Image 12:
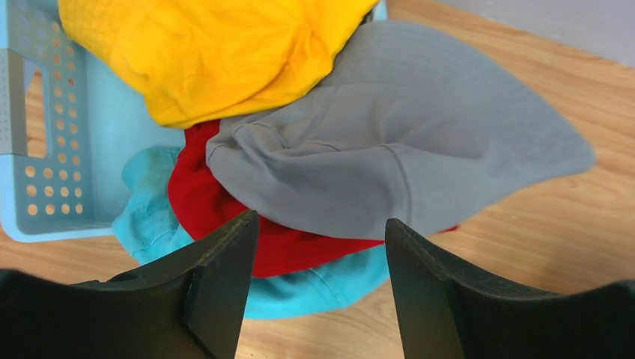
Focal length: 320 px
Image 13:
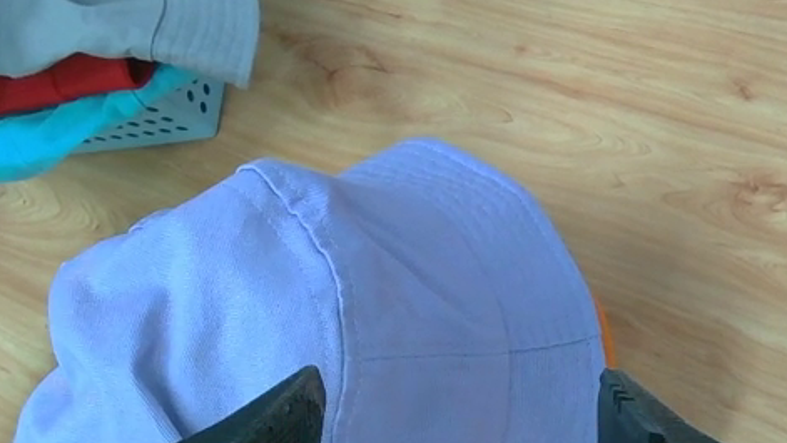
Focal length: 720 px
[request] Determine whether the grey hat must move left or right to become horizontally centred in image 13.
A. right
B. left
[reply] A
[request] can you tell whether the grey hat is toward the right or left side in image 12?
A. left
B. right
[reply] B
